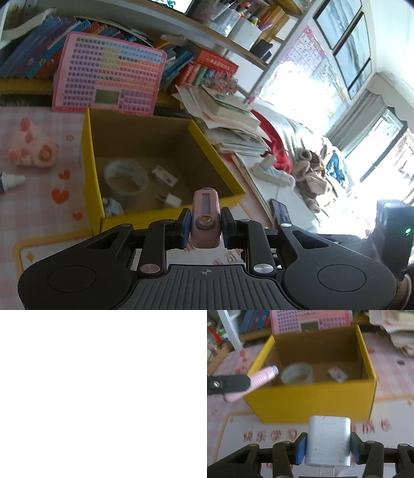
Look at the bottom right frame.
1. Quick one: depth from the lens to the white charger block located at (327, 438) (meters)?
about 0.125 m
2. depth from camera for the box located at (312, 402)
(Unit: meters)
about 0.262 m
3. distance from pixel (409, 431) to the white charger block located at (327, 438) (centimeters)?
about 23.4 cm
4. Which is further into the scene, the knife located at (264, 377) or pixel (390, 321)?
pixel (390, 321)
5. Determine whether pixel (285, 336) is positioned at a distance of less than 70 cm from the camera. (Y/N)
Y
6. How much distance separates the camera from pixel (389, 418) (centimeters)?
about 28.9 cm
